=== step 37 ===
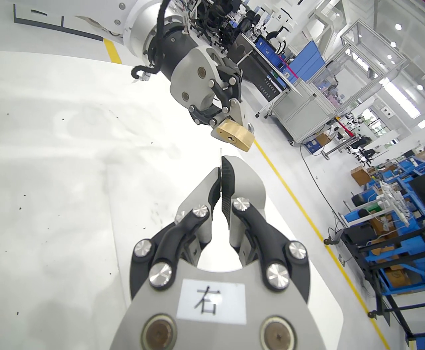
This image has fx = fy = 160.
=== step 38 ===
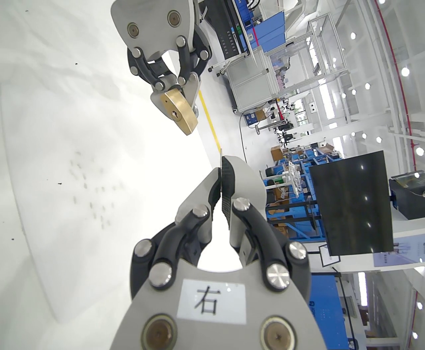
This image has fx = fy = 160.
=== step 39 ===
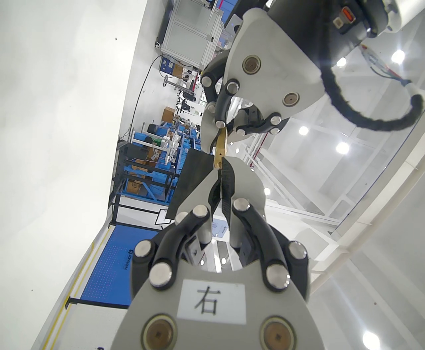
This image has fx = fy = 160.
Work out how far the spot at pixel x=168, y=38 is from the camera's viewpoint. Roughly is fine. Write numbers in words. two thousand three hundred seventy-three millimetres
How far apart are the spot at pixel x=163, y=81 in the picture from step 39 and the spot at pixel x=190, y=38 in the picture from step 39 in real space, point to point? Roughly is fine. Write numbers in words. one thousand four hundred eighty-one millimetres
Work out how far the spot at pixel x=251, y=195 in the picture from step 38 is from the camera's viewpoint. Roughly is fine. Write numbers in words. ninety-eight millimetres
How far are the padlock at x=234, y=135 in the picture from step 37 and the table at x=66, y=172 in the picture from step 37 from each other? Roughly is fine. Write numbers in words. two hundred ninety-one millimetres
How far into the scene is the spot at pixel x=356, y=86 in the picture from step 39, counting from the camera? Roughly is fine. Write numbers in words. two thousand eight hundred ninety-six millimetres
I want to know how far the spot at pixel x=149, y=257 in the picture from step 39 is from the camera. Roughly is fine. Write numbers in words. seventy-one millimetres
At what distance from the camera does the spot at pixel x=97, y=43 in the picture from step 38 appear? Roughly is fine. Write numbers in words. two hundred seventy-five millimetres
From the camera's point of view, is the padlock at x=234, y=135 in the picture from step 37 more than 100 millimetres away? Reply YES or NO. YES
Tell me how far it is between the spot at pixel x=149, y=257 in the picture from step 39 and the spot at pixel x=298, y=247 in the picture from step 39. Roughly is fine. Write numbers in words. sixty-eight millimetres
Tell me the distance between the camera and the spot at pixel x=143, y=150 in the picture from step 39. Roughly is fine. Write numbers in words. two thousand one hundred fifty millimetres
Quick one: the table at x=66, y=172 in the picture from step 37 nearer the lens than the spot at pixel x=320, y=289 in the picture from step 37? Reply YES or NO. YES
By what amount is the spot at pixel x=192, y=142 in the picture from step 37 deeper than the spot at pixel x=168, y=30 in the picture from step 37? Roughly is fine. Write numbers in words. two hundred ninety-one millimetres
